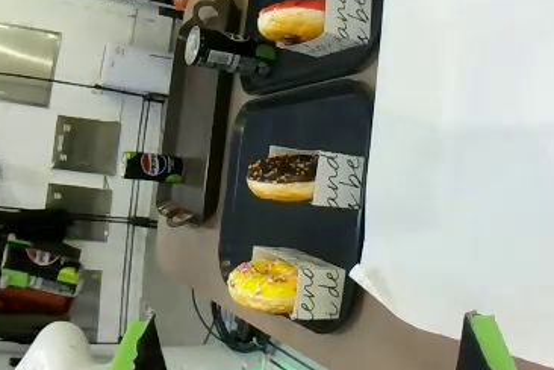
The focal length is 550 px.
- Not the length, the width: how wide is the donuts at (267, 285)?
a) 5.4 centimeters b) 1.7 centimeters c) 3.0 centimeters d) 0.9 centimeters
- a
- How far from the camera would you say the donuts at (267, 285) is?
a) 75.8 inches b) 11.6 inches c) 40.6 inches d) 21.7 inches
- d
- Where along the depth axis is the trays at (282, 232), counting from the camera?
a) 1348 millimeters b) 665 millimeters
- b
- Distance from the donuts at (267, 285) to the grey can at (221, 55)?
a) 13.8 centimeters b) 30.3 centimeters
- b
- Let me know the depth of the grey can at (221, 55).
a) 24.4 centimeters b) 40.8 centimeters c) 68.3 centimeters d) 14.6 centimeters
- c
